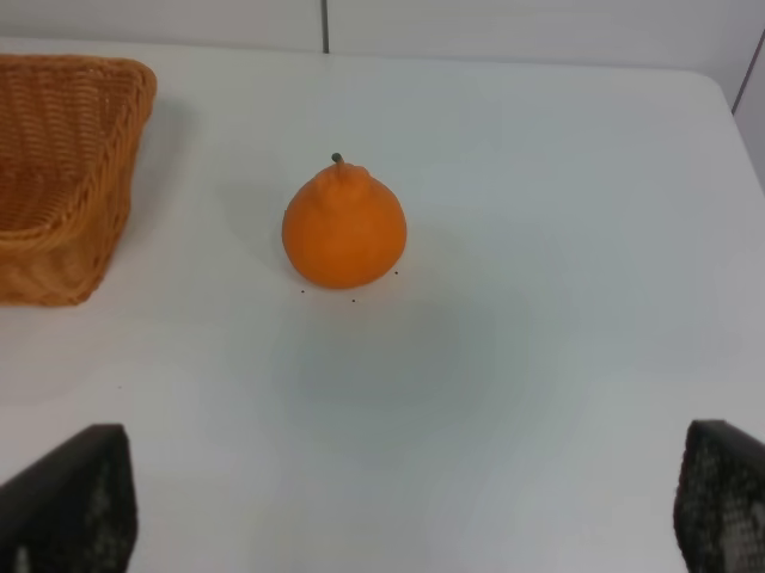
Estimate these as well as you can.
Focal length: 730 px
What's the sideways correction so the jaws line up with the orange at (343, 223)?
Left by 1.8 centimetres.
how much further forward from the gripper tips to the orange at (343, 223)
34.7 centimetres.
